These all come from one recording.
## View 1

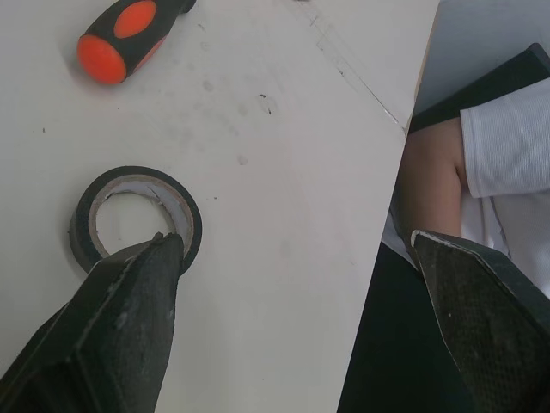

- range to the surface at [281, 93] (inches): 8.5
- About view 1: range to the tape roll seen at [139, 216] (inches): 5.5
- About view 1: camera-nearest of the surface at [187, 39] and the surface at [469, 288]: surface at [469, 288]
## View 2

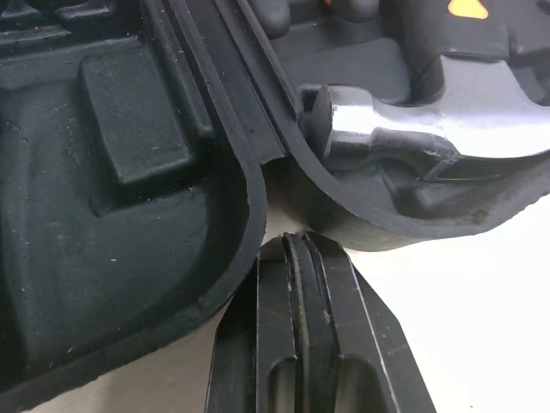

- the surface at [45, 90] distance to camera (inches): 4.1
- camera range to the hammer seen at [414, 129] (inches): 3.4
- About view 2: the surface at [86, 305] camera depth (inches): 3.3
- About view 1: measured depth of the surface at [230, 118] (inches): 7.3
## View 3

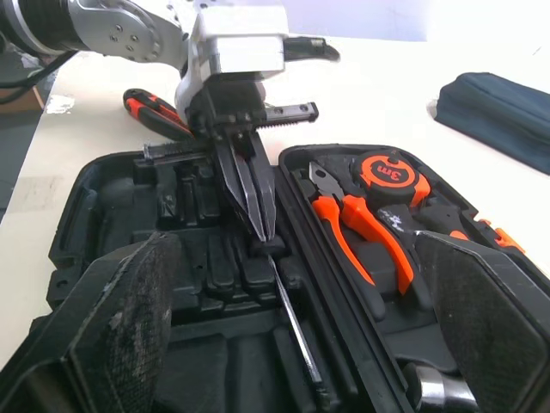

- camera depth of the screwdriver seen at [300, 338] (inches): 6.8
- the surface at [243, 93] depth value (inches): 8.4
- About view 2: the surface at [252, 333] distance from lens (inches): 2.4
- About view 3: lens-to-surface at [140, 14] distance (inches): 9.6
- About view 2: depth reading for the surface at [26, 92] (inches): 4.0
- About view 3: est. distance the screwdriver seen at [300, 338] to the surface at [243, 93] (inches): 5.8
